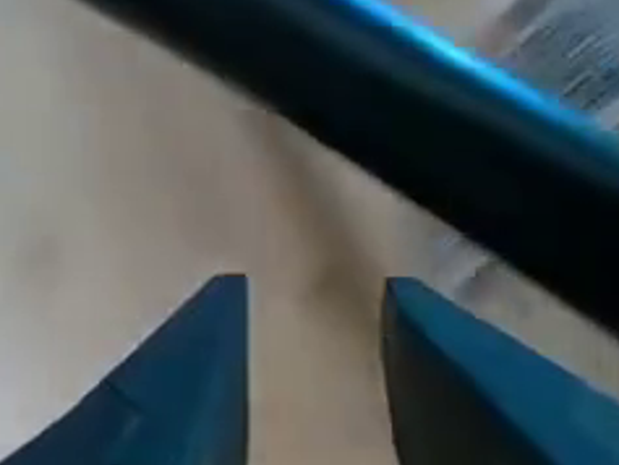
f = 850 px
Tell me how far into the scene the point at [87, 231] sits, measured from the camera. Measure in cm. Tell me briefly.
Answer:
Close to 29.2 centimetres.
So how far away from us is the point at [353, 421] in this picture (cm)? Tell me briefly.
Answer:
Close to 30.5 centimetres.
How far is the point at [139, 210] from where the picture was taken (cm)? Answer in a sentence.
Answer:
That's 30.3 centimetres.
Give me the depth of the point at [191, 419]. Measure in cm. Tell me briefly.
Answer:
6.8 centimetres from the camera.
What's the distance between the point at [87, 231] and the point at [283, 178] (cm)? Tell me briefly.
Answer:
Somewhere around 8.0 centimetres.
